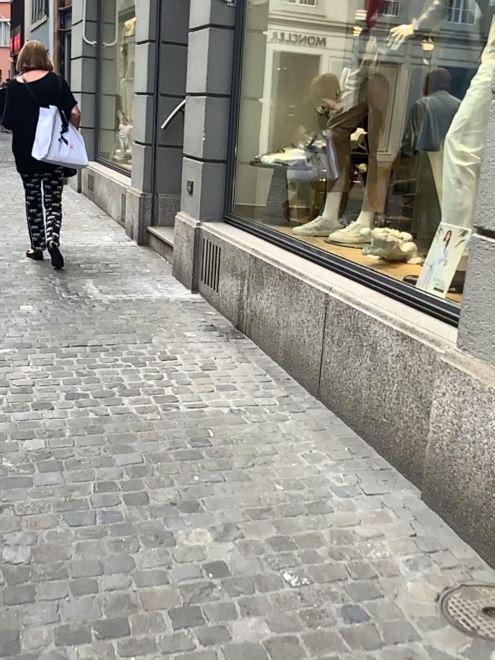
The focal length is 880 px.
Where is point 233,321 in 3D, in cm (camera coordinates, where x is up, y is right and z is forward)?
(4, -8, 496)

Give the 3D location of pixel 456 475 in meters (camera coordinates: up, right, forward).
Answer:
(-0.47, 0.68, 2.81)

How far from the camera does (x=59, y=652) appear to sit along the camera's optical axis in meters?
2.08

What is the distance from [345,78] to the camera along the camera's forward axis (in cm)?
495

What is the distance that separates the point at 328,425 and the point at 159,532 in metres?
1.16

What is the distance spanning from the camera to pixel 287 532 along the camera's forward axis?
272 cm

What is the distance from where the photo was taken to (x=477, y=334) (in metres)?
2.74

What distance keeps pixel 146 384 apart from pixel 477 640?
2125mm

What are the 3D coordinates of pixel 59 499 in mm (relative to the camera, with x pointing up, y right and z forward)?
(-551, -608, 2862)

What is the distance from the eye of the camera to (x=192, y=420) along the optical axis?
3587 millimetres

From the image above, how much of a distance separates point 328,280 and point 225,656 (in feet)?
6.98

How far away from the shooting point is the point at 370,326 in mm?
3441

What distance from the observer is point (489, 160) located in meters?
2.66

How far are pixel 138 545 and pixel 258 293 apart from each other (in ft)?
7.16

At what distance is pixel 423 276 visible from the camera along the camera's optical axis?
3642 mm

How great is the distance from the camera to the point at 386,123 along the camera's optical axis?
16.3 ft
